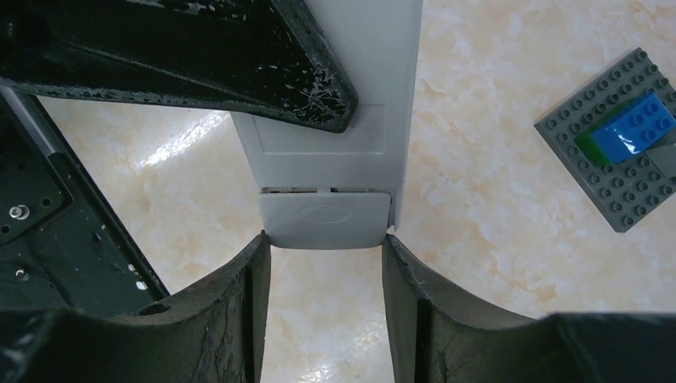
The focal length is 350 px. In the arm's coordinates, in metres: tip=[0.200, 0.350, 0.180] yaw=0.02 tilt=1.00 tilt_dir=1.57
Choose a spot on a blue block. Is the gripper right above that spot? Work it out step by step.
Blue block: pixel (637, 127)
Where the gripper would land: (329, 241)
Offset right in the image ~ 0.255 m
Offset up in the image ~ 0.093 m
Image right, in the arm's axes = (cos(yaw), sin(yaw)) = (cos(0.02), sin(0.02)) = (1.000, 0.020)
Image up, in the arm's axes = (-sin(yaw), cos(yaw)) = (-0.020, 1.000)
Move = offset right * image right + offset up * image up = 0.255 * (1.000, 0.020) + 0.093 * (-0.020, 1.000) = (0.253, 0.098) m
Target = tip + move = (0.200, 0.350) + (0.253, 0.098) = (0.453, 0.448) m
Length of the move = sqrt(0.253**2 + 0.098**2) = 0.271 m
Lined up (within 0.02 m)? 0.271 >= 0.02, so no
